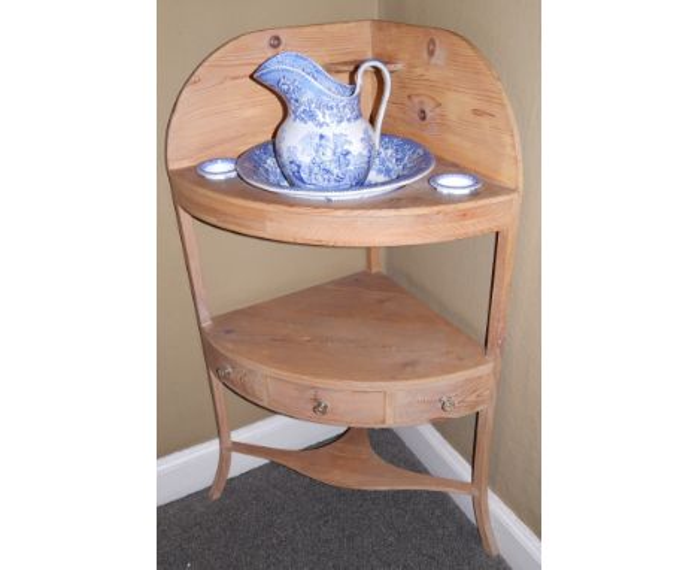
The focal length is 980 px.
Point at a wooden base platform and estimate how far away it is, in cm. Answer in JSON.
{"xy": [352, 464], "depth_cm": 205.0}
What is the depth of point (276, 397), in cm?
184.9
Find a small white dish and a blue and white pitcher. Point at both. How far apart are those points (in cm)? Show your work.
Small white dish: pixel (457, 182), depth: about 169.0 cm
Blue and white pitcher: pixel (322, 123), depth: about 165.0 cm
Offset in the image plane: about 24.9 cm
Depth offset = 169.0 - 165.0 = 4.0 cm
Straight-line distance = sqrt(offset in the image plane^2 + depth offset^2) = sqrt(24.9^2 + 4.0^2) = 25.2 cm
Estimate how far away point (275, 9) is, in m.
1.939
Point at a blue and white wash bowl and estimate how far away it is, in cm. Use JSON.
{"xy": [379, 179], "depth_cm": 182.5}
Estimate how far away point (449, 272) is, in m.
2.055
